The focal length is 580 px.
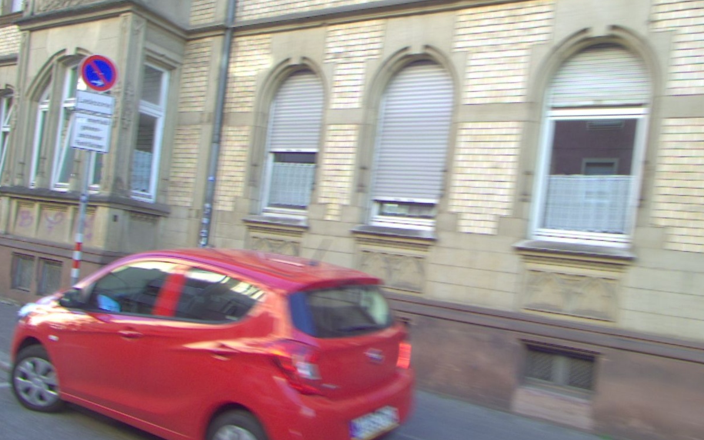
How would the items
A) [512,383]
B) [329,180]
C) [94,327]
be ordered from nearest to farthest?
1. [94,327]
2. [512,383]
3. [329,180]

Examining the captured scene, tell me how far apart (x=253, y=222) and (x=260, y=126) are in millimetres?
1404

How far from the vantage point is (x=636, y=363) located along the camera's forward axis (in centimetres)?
535

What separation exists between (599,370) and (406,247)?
2637 millimetres

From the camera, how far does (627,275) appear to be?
5607mm

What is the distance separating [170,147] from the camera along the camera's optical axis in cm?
982

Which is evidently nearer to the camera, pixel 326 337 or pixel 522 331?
pixel 326 337

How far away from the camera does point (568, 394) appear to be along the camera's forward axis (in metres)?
5.86

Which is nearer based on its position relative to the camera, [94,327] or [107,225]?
[94,327]

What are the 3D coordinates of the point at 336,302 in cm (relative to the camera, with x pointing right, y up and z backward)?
(-10, -54, -392)

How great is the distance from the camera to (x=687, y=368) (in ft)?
16.7

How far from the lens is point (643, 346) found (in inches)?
211

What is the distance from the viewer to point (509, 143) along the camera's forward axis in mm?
6584

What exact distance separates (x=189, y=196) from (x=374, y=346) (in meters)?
6.25

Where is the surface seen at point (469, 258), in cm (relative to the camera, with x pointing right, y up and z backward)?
(136, -43, -664)

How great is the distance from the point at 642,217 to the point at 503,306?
1.70 m

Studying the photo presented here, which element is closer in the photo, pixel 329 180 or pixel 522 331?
pixel 522 331

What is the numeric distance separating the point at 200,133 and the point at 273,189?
58.6 inches

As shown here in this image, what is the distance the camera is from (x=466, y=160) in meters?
6.82

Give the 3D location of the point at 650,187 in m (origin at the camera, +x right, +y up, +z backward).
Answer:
(2.98, 0.31, -5.58)

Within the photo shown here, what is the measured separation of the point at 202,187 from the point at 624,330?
6477 mm

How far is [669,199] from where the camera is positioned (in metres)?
5.46

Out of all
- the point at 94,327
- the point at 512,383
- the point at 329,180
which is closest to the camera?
the point at 94,327
